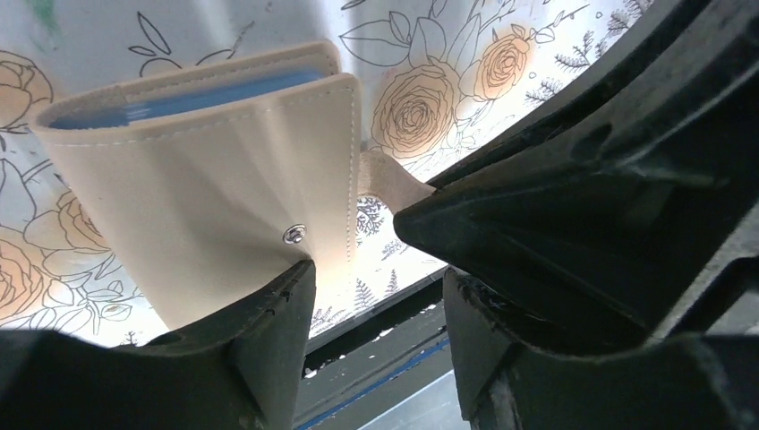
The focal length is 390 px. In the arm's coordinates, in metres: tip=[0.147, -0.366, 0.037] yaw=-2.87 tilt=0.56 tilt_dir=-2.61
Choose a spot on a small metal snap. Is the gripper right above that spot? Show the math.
Small metal snap: pixel (294, 236)
Spot straight below the gripper: (354, 240)
Error right in the image ≈ -0.025 m
Error up in the image ≈ 0.019 m
Image right, in the arm's axes = (cos(yaw), sin(yaw)) = (cos(-2.87), sin(-2.87)) = (-0.963, -0.268)
Image up, in the arm's axes = (-sin(yaw), cos(yaw)) = (0.268, -0.963)
Move = error right × image right + error up × image up = -0.025 × (-0.963, -0.268) + 0.019 × (0.268, -0.963) = (0.029, -0.012) m
New position = tip + move = (0.147, -0.366) + (0.029, -0.012) = (0.176, -0.378) m
Distance to move = √(0.029² + (-0.012)²) = 0.031 m
Lined up (within 0.02 m)? 0.031 ≥ 0.02, so no
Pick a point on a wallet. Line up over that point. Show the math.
Wallet: pixel (214, 169)
Spot straight below the gripper: (354, 240)
Error right in the image ≈ -0.043 m
Error up in the image ≈ 0.057 m
Image right, in the arm's axes = (cos(yaw), sin(yaw)) = (cos(-2.87), sin(-2.87)) = (-0.963, -0.268)
Image up, in the arm's axes = (-sin(yaw), cos(yaw)) = (0.268, -0.963)
Move = error right × image right + error up × image up = -0.043 × (-0.963, -0.268) + 0.057 × (0.268, -0.963) = (0.057, -0.043) m
New position = tip + move = (0.147, -0.366) + (0.057, -0.043) = (0.204, -0.409) m
Distance to move = √(0.057² + (-0.043)²) = 0.071 m
Lined up to begin with (within 0.02 m)? 0.071 ≥ 0.02, so no
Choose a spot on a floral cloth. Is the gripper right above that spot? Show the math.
Floral cloth: pixel (456, 62)
Spot straight below the gripper: (354, 240)
Error right in the image ≈ 0.049 m
Error up in the image ≈ 0.062 m
Image right, in the arm's axes = (cos(yaw), sin(yaw)) = (cos(-2.87), sin(-2.87)) = (-0.963, -0.268)
Image up, in the arm's axes = (-sin(yaw), cos(yaw)) = (0.268, -0.963)
Move = error right × image right + error up × image up = 0.049 × (-0.963, -0.268) + 0.062 × (0.268, -0.963) = (-0.031, -0.073) m
New position = tip + move = (0.147, -0.366) + (-0.031, -0.073) = (0.116, -0.439) m
Distance to move = √((-0.031)² + (-0.073)²) = 0.079 m
Lined up (within 0.02 m)? 0.079 ≥ 0.02, so no
